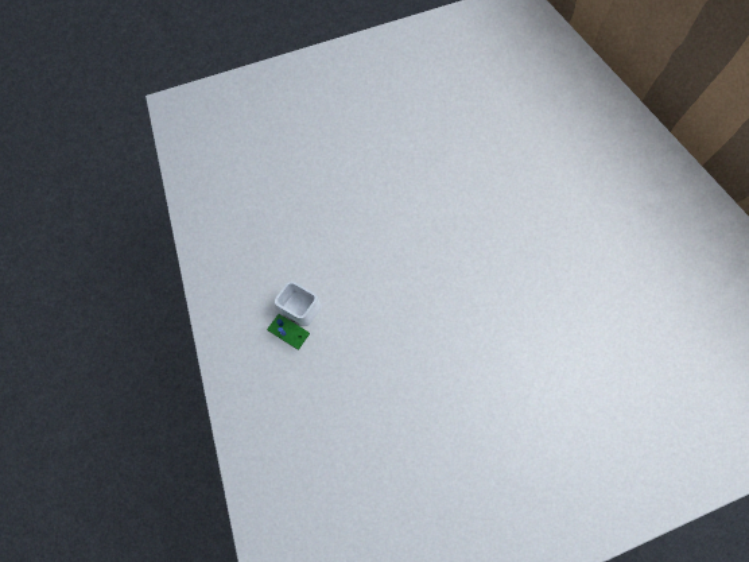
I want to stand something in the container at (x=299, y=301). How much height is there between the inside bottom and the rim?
about 1.7in
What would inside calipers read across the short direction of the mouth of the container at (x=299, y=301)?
about 2.0in
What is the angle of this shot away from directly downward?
about 25°
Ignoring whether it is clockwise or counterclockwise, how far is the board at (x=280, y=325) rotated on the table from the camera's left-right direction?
about 32°
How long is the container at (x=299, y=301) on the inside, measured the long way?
about 2.5in
